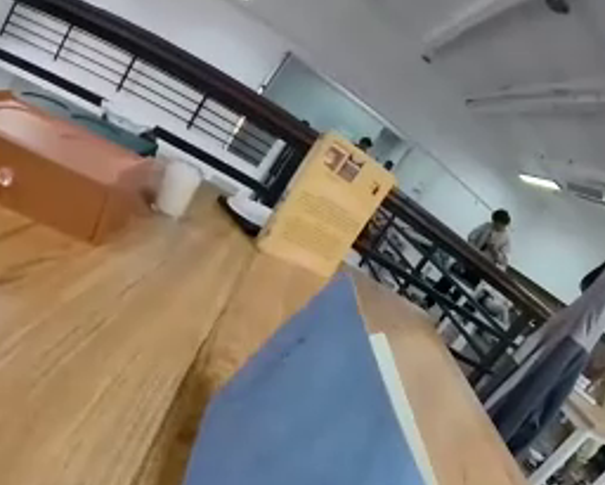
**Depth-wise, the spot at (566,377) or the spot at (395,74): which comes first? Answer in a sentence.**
Measured from the camera, the closer of the spot at (566,377) and the spot at (395,74) is the spot at (566,377).

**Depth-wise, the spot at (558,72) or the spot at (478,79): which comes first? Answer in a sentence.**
Measured from the camera, the closer of the spot at (558,72) and the spot at (478,79) is the spot at (558,72).

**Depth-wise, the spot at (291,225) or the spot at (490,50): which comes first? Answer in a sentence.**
Measured from the camera, the closer of the spot at (291,225) and the spot at (490,50) is the spot at (291,225).

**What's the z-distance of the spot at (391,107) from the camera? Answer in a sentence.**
The camera's distance to the spot at (391,107) comes out to 589 centimetres.

